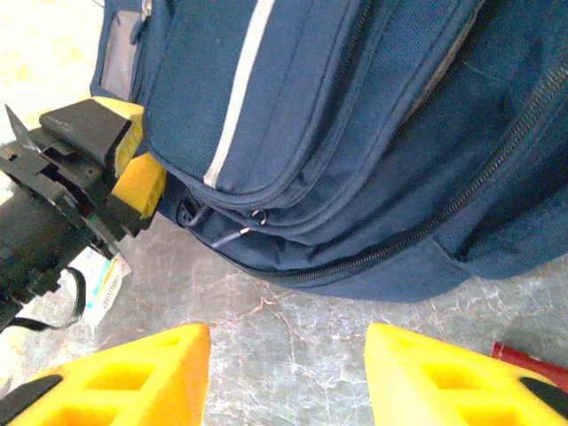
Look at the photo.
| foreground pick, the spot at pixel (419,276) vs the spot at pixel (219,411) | spot at pixel (419,276) |
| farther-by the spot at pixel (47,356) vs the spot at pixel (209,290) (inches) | 6.1 |
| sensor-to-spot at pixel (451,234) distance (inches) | 5.9 |
